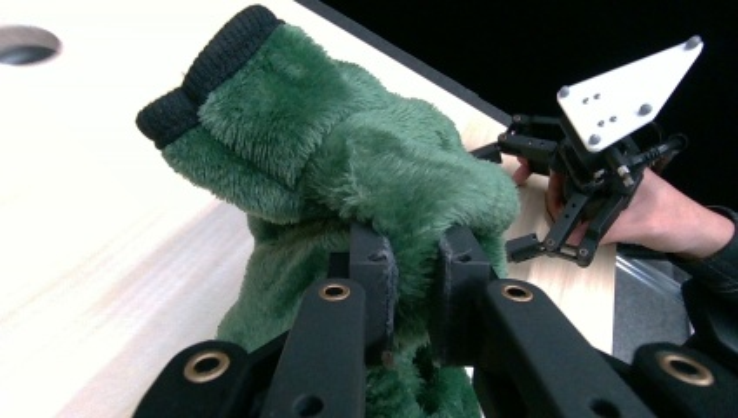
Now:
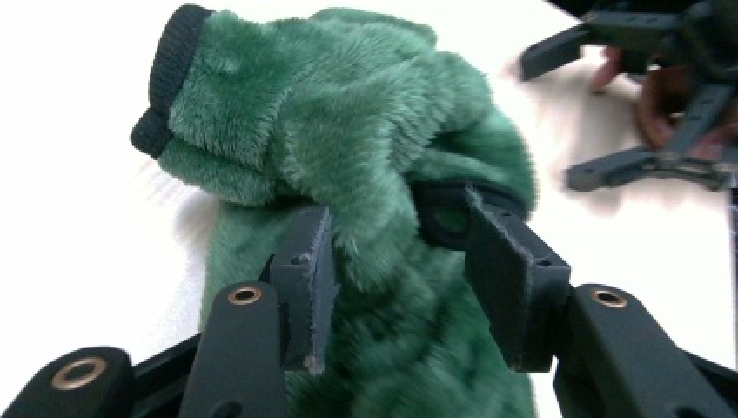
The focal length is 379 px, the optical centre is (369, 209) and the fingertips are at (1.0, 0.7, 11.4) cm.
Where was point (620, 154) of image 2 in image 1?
[522, 238]
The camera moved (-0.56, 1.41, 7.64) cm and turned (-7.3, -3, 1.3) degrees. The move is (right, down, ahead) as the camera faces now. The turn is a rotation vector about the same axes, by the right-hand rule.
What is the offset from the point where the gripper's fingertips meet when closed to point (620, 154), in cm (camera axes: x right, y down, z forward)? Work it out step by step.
Same point in image 1: (522, 238)
Lens distortion: small
With the camera's turn undone = (522, 238) rotated by (7.3, 3, -1.3) degrees = (546, 186)
Shift in x = 546 − 620 = -74 px
Pixels from centre = 546 − 369 = 177 px
Depth = (focal length × move right − pixels from centre × move ahead) ÷ shift = (379 × (-0.56) − 177 × 7.64) ÷ (-74) = (-212.24 − 1352.28) ÷ (-74) = -1564.52 ÷ (-74) = 21.1 cm
Right of the camera = (x − centre x) × depth ÷ focal length = (620 − 369) × 21.1 ÷ 379 = 14.0 cm
Down from the camera = (y − centre y) × depth ÷ focal length = (154 − 209) × 21.1 ÷ 379 = -3.1 cm
From the fingertips = (right, down, depth) − fingertips = (14.0, -3.1, 21.1) − (1.0, 0.7, 11.4) = (13.0, -3.8, 9.7) cm
Between the fingers? no
